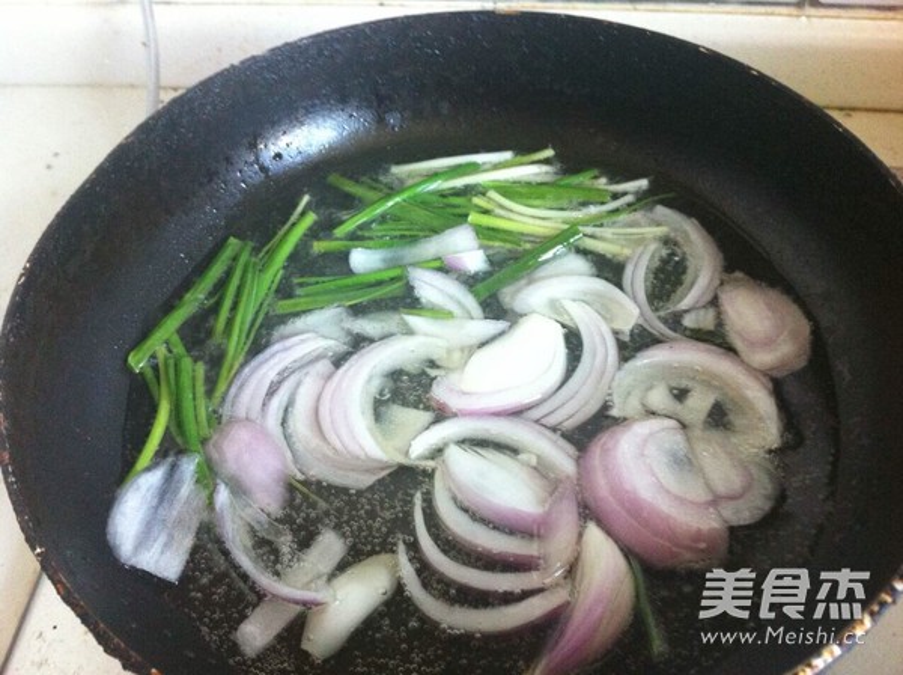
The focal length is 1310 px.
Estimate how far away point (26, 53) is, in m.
0.541
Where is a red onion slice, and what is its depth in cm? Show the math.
Position in the image: (483, 613)
Opposite edges: (408, 594), (557, 612)
Size in pixels = sqrt((557 - 408)^2 + (612 - 594)^2) = 150 px
True size: about 4.4 cm
Distance from the camera = focal length * true size / size in pixels = 1310 * 4.4 / 150 = 38.4 cm
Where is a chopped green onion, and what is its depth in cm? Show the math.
Position in the image: (402, 198)
Opposite edges: (333, 232), (476, 163)
Size in pixels = sqrt((476 - 333)^2 + (232 - 163)^2) = 159 px
True size: about 5.8 cm
Distance from the camera = focal length * true size / size in pixels = 1310 * 5.8 / 159 = 47.8 cm
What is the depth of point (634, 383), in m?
0.431
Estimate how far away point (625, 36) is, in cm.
47.4
